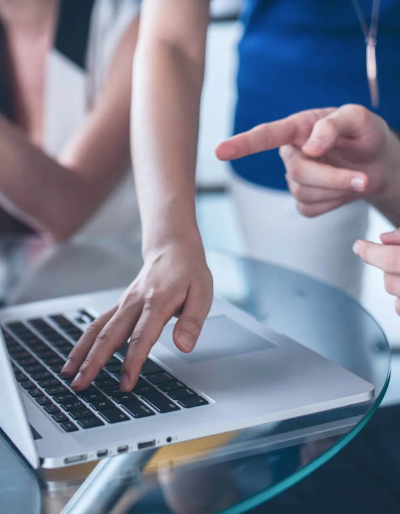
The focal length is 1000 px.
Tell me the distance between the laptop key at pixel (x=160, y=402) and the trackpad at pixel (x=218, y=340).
109 mm
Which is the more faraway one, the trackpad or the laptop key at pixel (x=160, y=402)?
the trackpad
